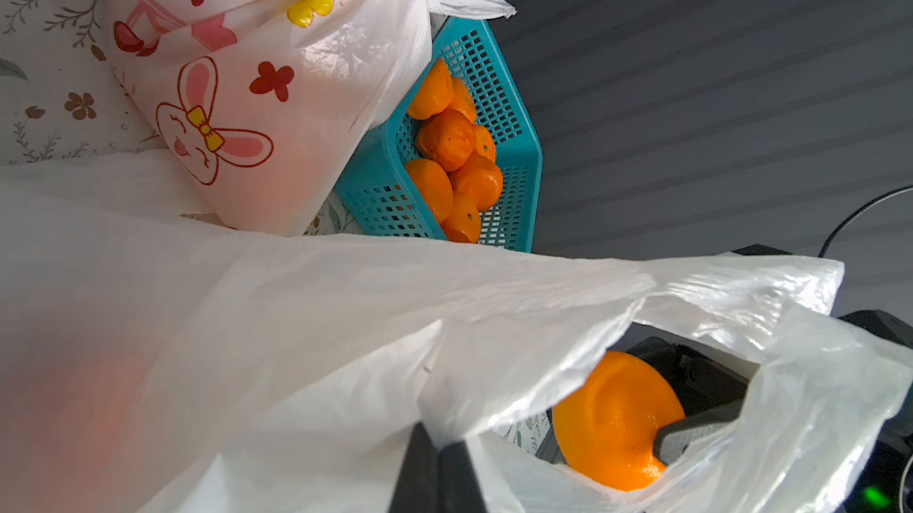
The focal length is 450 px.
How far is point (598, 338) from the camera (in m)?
0.116
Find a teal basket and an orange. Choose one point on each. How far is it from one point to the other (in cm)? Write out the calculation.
Teal basket: at (378, 193), depth ≈ 38.8 cm
Orange: at (440, 193), depth ≈ 49.2 cm
Offset across the image ≈ 5.6 cm
Depth offset = 49.2 − 38.8 = 10.4 cm
Distance = √(offset across the image² + depth offset²) = √(5.6² + 10.4²) = 11.8 cm
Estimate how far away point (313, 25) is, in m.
0.265
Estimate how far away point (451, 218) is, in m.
0.519
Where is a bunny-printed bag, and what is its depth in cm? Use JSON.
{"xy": [268, 35], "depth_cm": 26.0}
